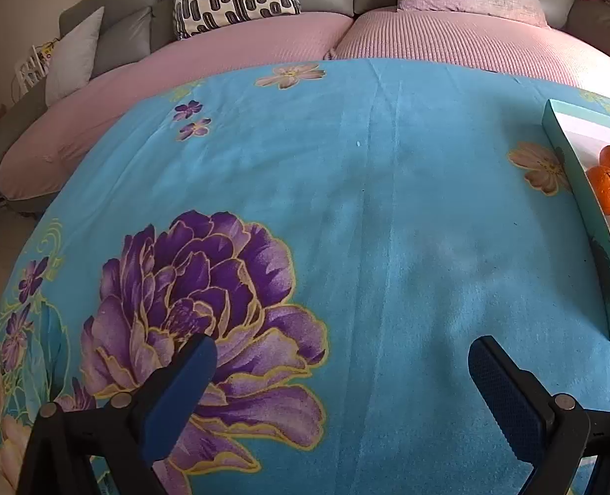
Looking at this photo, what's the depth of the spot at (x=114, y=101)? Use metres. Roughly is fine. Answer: About 0.55 metres.
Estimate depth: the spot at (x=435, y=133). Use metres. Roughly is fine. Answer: About 0.23 metres.
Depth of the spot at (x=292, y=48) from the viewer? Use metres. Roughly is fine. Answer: About 0.47 metres.
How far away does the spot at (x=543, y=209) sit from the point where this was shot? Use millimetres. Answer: About 163 millimetres.
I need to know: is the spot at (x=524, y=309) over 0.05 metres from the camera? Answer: Yep.
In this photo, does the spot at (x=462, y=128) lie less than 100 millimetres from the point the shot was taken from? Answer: Nope.
